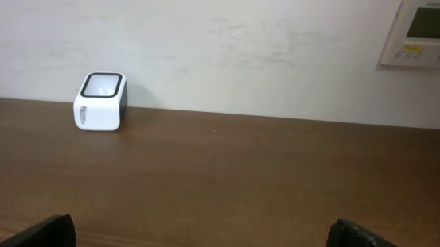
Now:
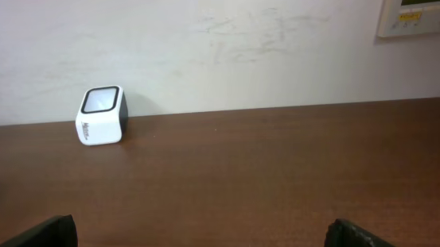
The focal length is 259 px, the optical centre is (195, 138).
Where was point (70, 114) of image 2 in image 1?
[65, 95]
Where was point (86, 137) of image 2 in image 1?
[82, 121]
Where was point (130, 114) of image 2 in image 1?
[128, 104]
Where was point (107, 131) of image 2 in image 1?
[105, 118]
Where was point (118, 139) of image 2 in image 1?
[116, 127]
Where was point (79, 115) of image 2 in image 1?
[79, 98]
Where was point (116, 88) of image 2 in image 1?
[119, 76]
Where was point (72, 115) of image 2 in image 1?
[68, 97]
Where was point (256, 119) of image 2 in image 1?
[254, 126]
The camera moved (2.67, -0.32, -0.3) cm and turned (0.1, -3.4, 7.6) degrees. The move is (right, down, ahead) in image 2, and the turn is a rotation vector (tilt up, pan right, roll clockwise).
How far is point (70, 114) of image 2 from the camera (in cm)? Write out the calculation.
In image 1: (65, 95)
Lens distortion: small
Without the rotation = (65, 95) rotated by (-0.1, 3.4, -7.6) degrees = (79, 113)
Shift in x = 79 - 70 = 9 px, too small to triangulate
Depth ≈ 66.8 cm
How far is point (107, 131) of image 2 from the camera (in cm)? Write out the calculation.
In image 1: (105, 118)
Lens distortion: small
Without the rotation = (105, 118) rotated by (-0.1, 3.4, -7.6) degrees = (120, 130)
Shift in x = 120 - 107 = 13 px
Pixels from centre = 120 - 195 = -75 px
Depth = (focal length · move right - pixels from centre · move ahead) / shift = (259 · 2.67 - (-75) · (-0.3)) / 13 = (691.53 - 22.5) / 13 = 669.03 / 13 = 51.5 cm
